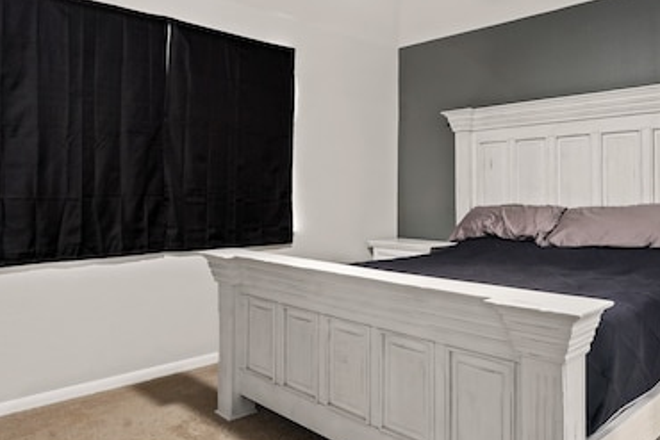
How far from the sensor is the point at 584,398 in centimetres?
142

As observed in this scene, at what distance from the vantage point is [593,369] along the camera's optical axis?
1579mm

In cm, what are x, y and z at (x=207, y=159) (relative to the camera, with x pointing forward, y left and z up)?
(376, 77, 40)

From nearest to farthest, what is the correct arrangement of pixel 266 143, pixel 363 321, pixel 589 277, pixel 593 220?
pixel 363 321, pixel 589 277, pixel 593 220, pixel 266 143

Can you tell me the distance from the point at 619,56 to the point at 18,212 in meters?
3.60

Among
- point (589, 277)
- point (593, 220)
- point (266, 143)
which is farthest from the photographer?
point (266, 143)

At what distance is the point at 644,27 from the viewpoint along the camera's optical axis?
3198mm

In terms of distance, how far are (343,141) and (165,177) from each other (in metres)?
1.48

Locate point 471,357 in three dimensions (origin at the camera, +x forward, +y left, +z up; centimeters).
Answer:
(164, -43, -41)

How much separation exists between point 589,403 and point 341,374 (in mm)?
928

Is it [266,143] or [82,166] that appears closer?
[82,166]

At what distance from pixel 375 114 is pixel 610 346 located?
3382 millimetres

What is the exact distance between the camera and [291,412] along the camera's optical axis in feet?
7.99

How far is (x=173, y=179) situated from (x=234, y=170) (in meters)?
0.42

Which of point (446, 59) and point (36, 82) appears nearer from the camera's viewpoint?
point (36, 82)

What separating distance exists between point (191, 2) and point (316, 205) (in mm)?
1641

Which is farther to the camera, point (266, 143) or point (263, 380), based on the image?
point (266, 143)

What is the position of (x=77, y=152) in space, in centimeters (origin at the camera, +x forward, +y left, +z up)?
(327, 134, 38)

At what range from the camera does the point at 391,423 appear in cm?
194

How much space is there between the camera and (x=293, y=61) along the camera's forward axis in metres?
4.15

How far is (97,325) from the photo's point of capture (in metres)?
3.43

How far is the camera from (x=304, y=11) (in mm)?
4203

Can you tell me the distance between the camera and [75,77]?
3248mm
